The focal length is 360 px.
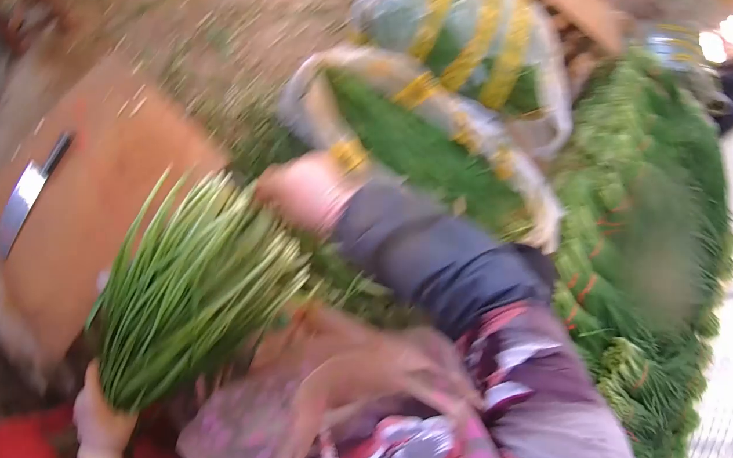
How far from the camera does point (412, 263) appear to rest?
0.322 meters

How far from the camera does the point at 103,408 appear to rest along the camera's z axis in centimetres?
28.0

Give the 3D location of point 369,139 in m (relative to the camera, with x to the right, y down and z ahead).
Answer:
(0.007, -0.185, 0.727)

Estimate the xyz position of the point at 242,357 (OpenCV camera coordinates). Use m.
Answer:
(-0.152, 0.163, 0.407)

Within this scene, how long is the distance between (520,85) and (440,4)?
0.960 feet

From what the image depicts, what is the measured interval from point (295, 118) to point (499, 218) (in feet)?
1.619

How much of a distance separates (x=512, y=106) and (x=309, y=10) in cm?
66.6

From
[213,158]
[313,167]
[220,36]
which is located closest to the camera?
[313,167]

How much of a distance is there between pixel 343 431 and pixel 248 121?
75.9 cm

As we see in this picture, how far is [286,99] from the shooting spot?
2.335 ft

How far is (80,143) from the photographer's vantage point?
1.493 ft

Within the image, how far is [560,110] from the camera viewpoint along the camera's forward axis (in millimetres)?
778

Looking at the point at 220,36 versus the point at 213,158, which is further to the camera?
the point at 220,36

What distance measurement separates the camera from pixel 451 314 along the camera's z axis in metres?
0.317

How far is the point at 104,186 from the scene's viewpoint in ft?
1.486

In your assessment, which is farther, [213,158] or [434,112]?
[434,112]

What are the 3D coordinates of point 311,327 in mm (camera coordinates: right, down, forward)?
(-86, 156, 544)

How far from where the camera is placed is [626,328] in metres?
0.731

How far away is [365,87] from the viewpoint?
0.717 m

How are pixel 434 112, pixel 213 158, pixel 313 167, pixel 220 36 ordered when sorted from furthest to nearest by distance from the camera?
pixel 220 36 > pixel 434 112 > pixel 213 158 > pixel 313 167

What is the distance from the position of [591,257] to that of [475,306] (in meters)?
0.631

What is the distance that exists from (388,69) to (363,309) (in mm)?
524
